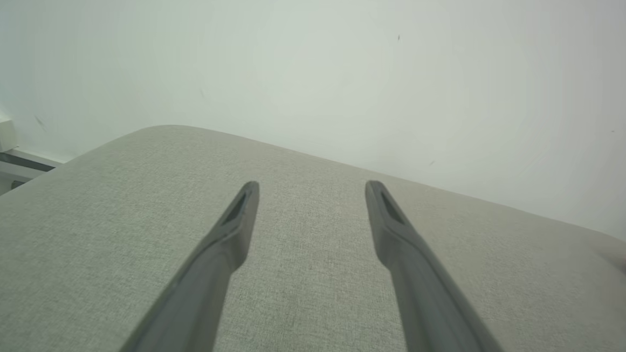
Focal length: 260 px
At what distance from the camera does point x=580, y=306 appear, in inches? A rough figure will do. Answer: 11 in
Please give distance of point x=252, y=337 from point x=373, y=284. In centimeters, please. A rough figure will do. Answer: 12 cm
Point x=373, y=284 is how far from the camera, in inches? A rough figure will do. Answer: 10 in
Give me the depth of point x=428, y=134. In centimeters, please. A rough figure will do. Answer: 62 cm
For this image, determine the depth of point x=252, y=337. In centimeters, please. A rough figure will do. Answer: 18 cm
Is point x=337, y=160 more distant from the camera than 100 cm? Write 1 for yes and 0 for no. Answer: 0
